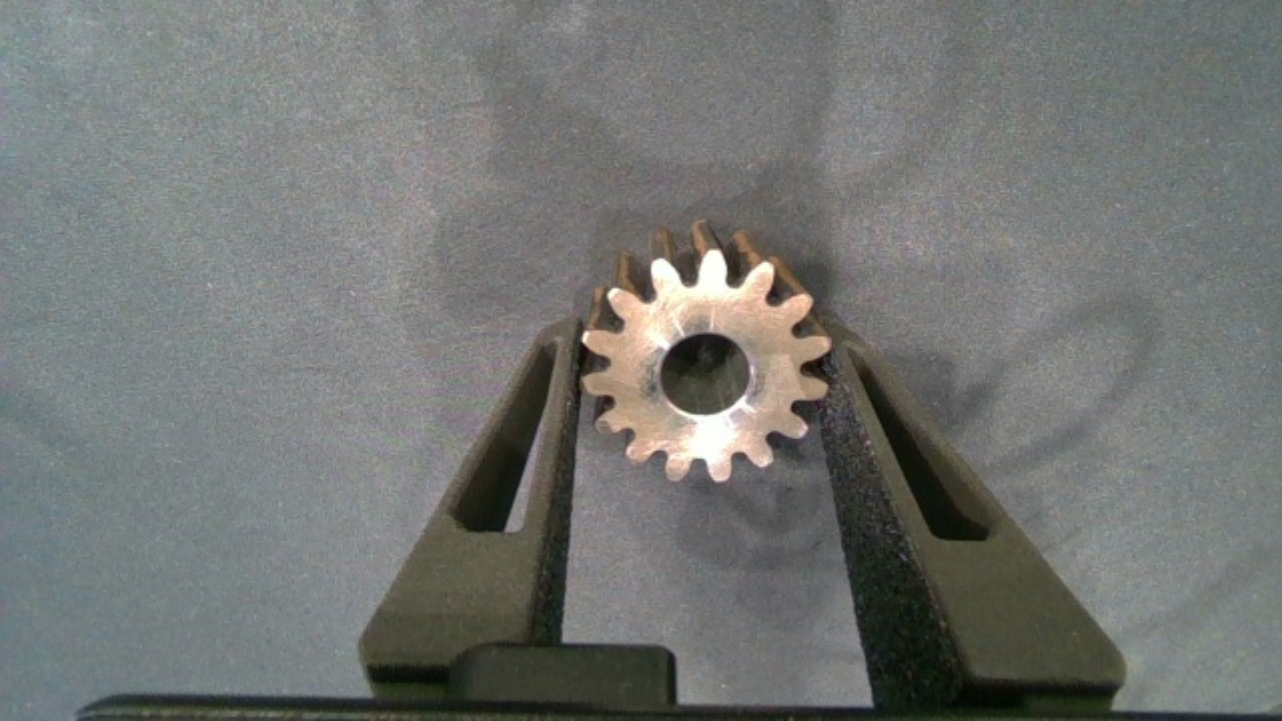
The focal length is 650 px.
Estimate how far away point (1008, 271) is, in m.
0.13
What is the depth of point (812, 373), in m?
0.11
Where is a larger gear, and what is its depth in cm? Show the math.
Pixel: (706, 351)
Opposite edges: (629, 430), (786, 273)
Apparent size = sqrt((786 - 629)^2 + (430 - 273)^2) = 222 px
Real size: about 3.8 cm
Depth = focal length * real size / apparent size = 650 * 3.8 / 222 = 11.1 cm
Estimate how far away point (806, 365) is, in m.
0.11
